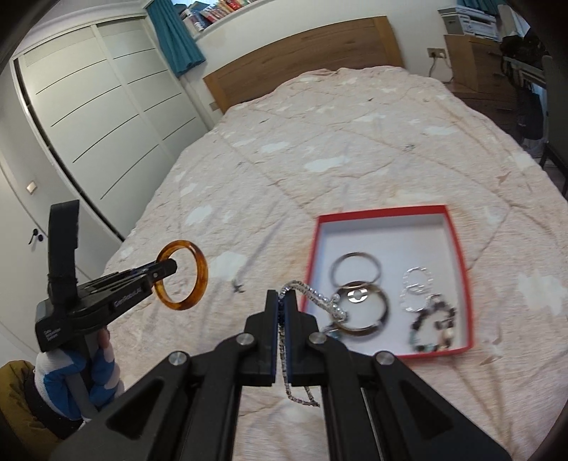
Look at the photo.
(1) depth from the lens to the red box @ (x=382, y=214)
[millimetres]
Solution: Roughly 300 mm.
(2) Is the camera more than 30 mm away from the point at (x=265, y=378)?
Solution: Yes.
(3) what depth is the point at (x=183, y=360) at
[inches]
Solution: Roughly 2.5 in.
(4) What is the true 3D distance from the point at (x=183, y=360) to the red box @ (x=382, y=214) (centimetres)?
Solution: Roughly 31.2 cm.
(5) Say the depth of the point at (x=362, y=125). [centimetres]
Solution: Roughly 60.6 cm.
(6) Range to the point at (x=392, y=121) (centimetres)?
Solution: Roughly 55.9 cm.
